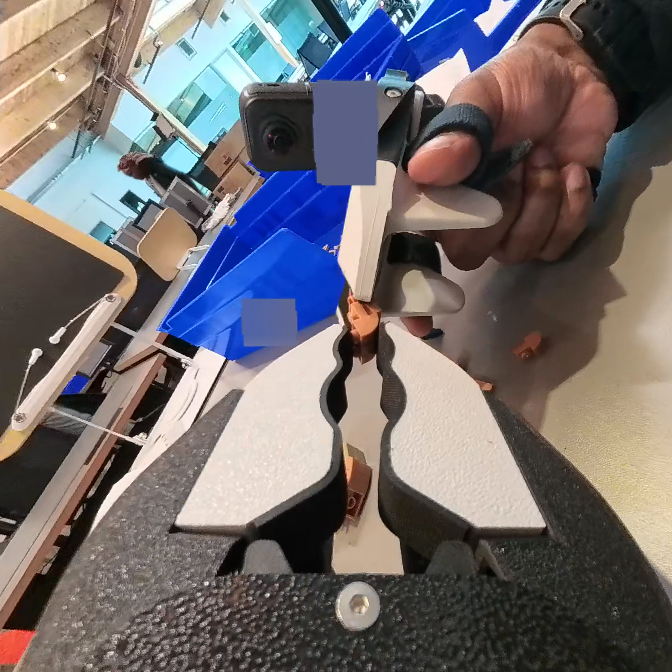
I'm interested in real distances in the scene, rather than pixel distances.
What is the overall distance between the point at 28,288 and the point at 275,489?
2.059 feet

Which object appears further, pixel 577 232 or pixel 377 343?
pixel 577 232

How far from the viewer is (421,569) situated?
0.161 m

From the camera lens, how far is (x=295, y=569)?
194 mm

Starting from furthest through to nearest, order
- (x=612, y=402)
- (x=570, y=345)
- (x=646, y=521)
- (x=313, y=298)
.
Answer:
(x=313, y=298)
(x=570, y=345)
(x=612, y=402)
(x=646, y=521)

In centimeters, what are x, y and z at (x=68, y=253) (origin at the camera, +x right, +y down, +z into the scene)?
(-38.5, -11.5, 57.0)

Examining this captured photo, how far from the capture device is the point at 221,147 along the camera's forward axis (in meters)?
2.645

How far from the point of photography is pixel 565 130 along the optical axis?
6.99 inches

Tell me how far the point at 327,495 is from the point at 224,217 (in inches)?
101.50

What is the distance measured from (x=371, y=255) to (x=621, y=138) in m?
0.212

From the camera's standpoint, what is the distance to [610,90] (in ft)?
0.576

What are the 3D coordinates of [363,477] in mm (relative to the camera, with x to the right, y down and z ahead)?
(17, 87, 212)

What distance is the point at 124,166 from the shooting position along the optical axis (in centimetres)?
277.2

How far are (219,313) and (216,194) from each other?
2.629 metres

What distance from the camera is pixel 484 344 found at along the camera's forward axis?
0.213 meters

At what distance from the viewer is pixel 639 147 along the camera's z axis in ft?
0.693

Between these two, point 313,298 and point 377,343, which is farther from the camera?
point 313,298

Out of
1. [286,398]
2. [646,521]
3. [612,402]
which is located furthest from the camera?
[612,402]

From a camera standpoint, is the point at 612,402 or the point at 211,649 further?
the point at 612,402

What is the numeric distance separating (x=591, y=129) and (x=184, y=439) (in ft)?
0.729

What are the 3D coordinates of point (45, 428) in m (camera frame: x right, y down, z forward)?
(-1.711, 0.565, 2.256)

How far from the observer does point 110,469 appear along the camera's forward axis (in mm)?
1800

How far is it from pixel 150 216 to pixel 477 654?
116.87 inches
